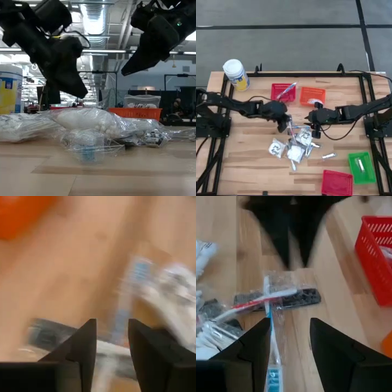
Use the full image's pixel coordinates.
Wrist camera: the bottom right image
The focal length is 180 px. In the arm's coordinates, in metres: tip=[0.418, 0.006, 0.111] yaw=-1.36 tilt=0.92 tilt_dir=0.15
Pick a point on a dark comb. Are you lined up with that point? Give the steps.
Dark comb: pixel (284, 300)
Going straight down, the gripper lands at: (274, 364)
Gap right in the image ≈ 0.015 m
Gap up in the image ≈ 0.087 m
Image right, in the arm's axes = (cos(yaw), sin(yaw)) = (cos(-1.36), sin(-1.36)) = (0.209, -0.978)
Image up, in the arm's axes = (-sin(yaw), cos(yaw)) = (0.978, 0.209)
Move = gap right × image right + gap up × image up = 0.015 × (0.209, -0.978) + 0.087 × (0.978, 0.209) = (0.088, 0.004) m
Goal = tip + move = (0.418, 0.006) + (0.088, 0.004) = (0.506, 0.010) m
Distance to move = √(0.088² + 0.004²) = 0.088 m
Lined up (within 0.02 m)? 0.088 ≥ 0.02, so no
